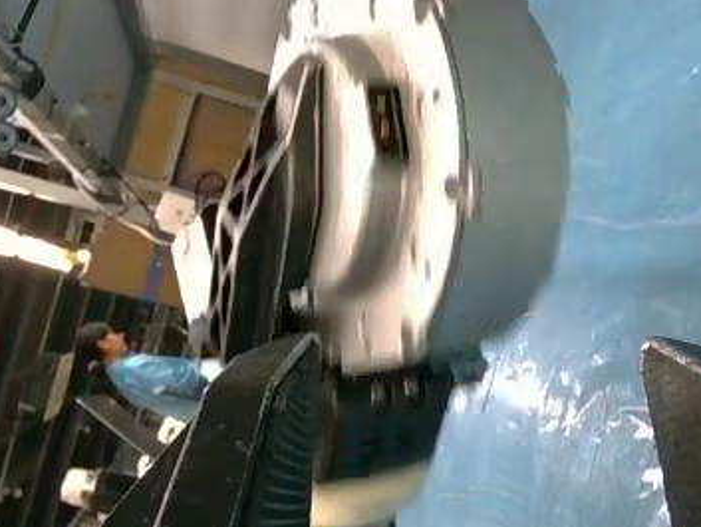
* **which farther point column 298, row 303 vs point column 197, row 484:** point column 298, row 303
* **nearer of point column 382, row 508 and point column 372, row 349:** point column 372, row 349
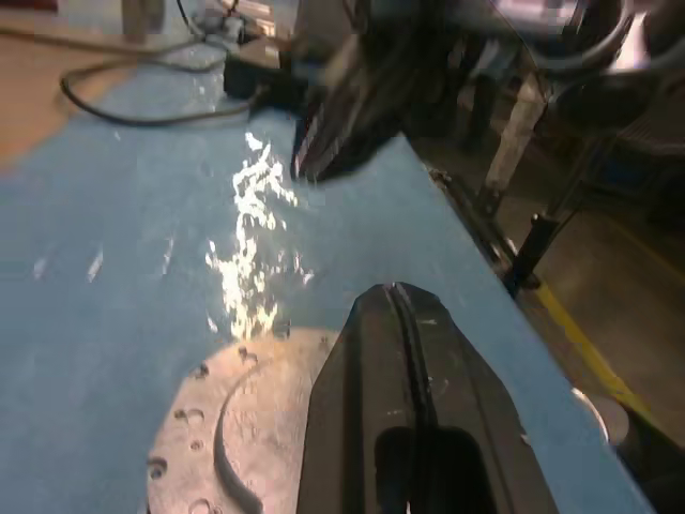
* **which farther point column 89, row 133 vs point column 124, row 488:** point column 89, row 133
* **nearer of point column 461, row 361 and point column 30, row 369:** point column 461, row 361
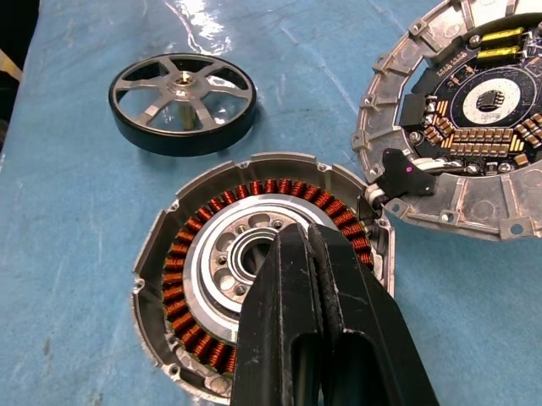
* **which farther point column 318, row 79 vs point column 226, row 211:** point column 318, row 79
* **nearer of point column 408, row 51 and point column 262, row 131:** point column 408, row 51
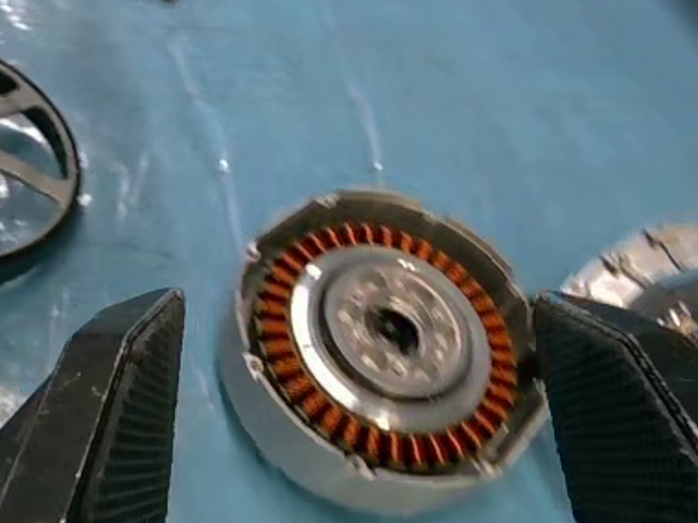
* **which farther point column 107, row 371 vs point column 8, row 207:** point column 8, row 207
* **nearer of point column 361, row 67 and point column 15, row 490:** point column 15, row 490
